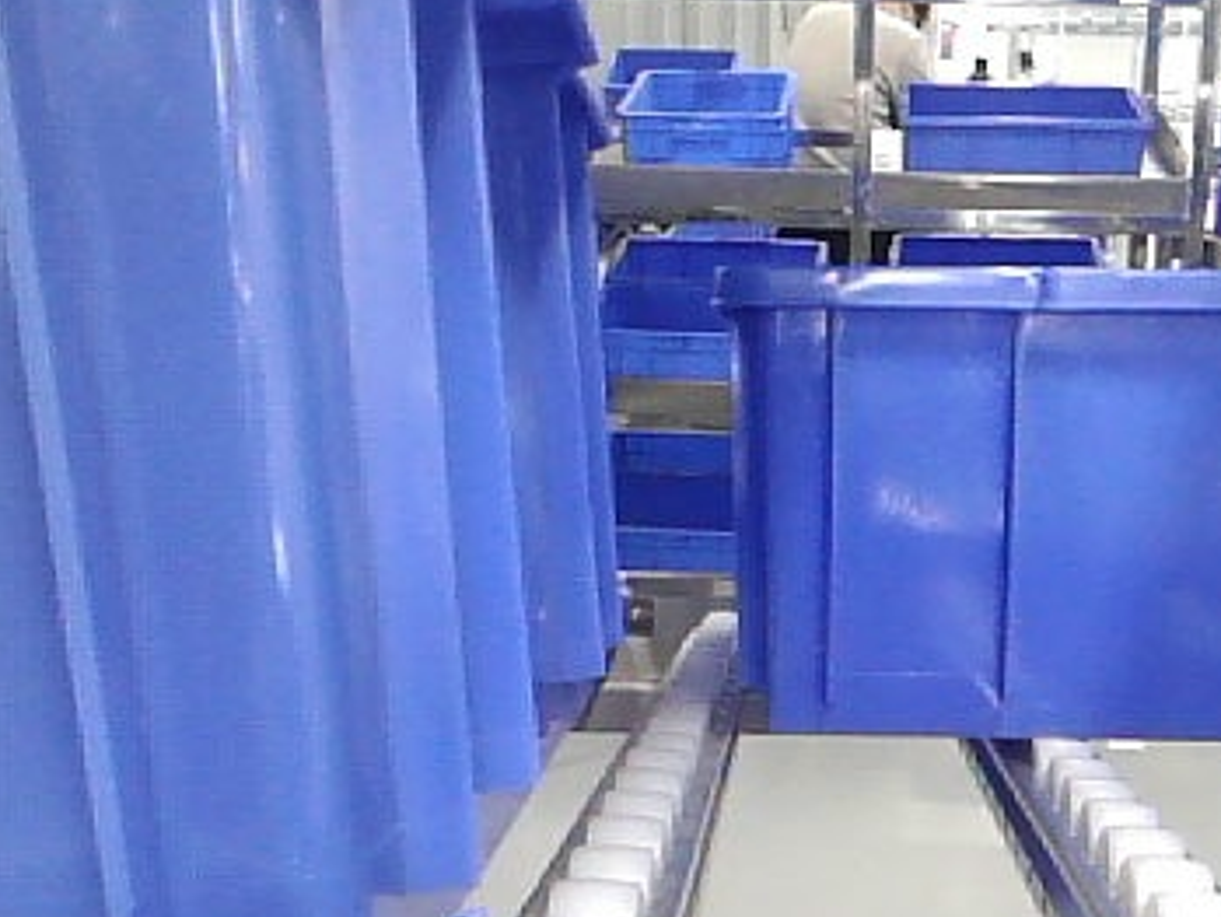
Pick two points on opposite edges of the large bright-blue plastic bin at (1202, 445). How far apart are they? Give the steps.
Real size ~ 16.9 cm
Endpoints: (1198, 737), (1205, 275)
Size in the image = sqrt((1205 - 1198)**2 + (737 - 275)**2) = 462 px
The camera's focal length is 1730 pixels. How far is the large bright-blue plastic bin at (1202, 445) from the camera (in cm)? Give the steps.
Distance from the camera = focal length * real size / size in the image = 1730 * 16.9 / 462 = 63.3 cm
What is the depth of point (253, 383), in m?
0.232
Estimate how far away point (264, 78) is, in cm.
23.1
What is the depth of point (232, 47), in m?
0.224
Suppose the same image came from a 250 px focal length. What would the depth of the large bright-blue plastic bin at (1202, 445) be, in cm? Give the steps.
Distance from the camera = focal length * real size / size in the image = 250 * 16.9 / 462 = 9.1 cm
